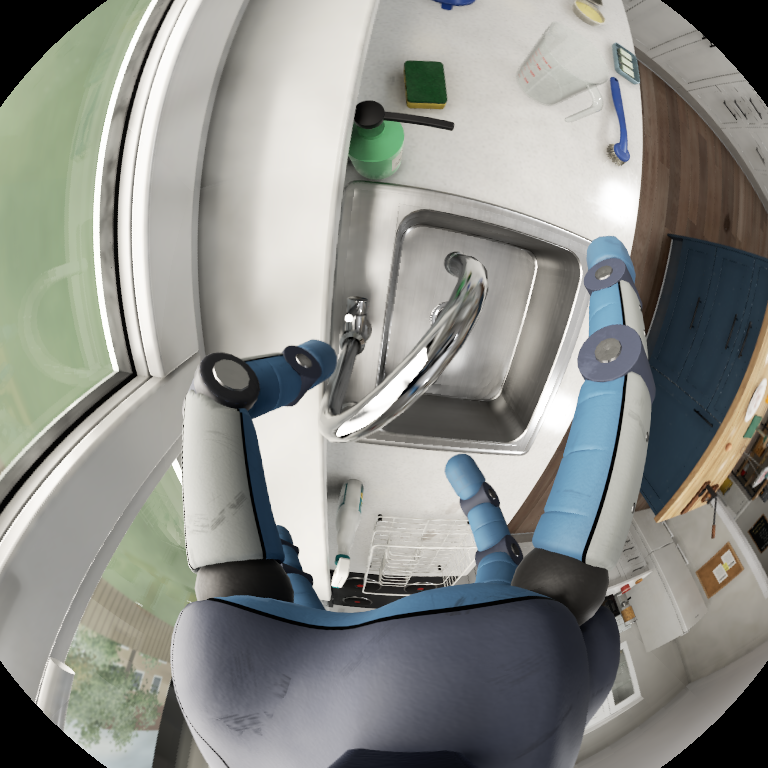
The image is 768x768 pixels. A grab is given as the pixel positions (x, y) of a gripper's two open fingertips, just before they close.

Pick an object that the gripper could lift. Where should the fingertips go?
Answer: [[399, 86], [449, 88]]

